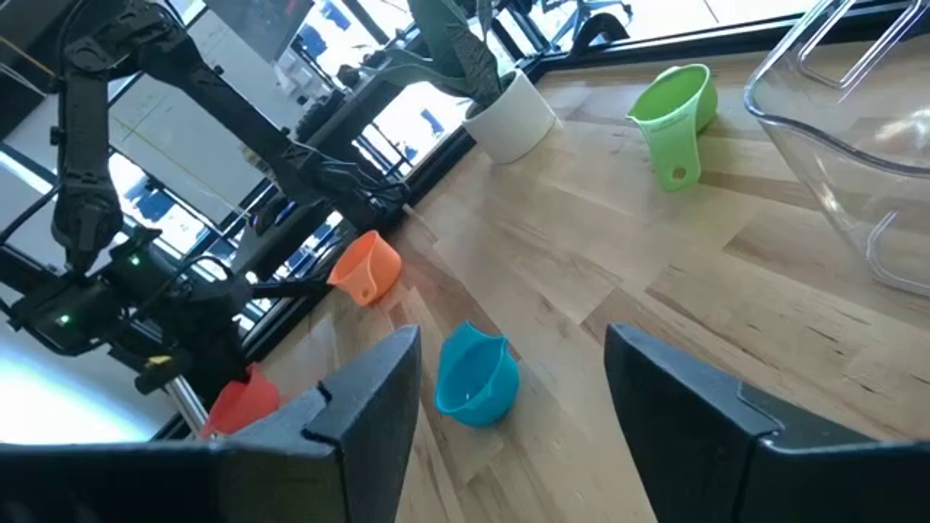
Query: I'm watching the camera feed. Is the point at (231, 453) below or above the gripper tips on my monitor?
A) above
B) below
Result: B
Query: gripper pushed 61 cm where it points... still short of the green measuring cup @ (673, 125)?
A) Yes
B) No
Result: B
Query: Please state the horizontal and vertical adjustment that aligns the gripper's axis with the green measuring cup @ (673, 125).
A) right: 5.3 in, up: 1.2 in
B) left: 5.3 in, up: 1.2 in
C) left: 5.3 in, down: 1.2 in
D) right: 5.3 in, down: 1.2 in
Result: A
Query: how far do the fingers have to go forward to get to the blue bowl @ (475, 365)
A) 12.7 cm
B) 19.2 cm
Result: B
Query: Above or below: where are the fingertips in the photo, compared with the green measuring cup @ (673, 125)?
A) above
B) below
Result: B
